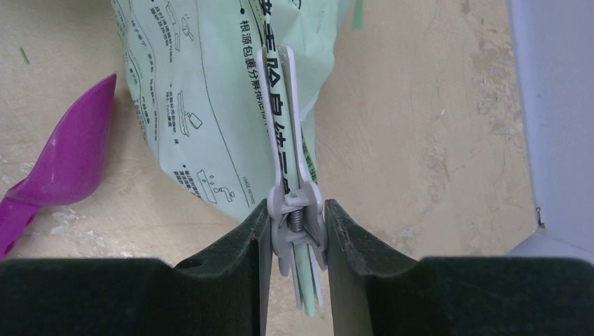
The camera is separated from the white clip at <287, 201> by 132 millimeters.
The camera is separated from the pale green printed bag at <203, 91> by 155 millimeters.
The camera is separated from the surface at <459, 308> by 31 millimeters.
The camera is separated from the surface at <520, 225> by 514 millimeters.
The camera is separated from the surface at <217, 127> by 162 millimeters.
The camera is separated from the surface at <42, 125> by 254 millimeters.
